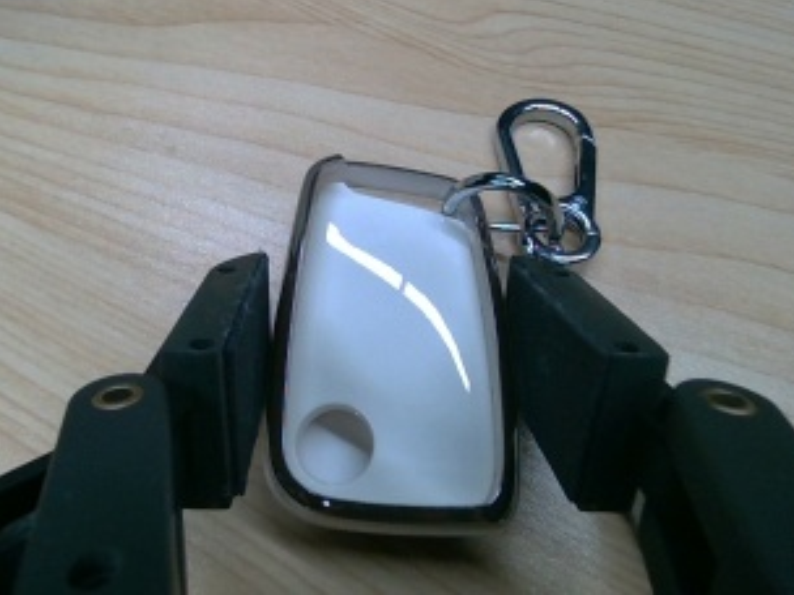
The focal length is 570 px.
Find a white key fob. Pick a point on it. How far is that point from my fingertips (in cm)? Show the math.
Where the fingertips would meet: pixel (386, 314), depth ≈ 11.2 cm
White key fob: pixel (390, 405), depth ≈ 8.4 cm
Forward = object depth - fingertip depth = 8.4 - 11.2 = -2.8 cm
Right of the fingertips ≈ -0.2 cm
Down from the fingertips ≈ 1.2 cm
Total distance = sqrt(forward^2 + right^2 + down^2) = sqrt((-2.8)^2 + (-0.2)^2 + 1.2^2) = 3.1 cm
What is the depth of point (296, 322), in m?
0.090
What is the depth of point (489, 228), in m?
0.103
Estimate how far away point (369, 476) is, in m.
0.079
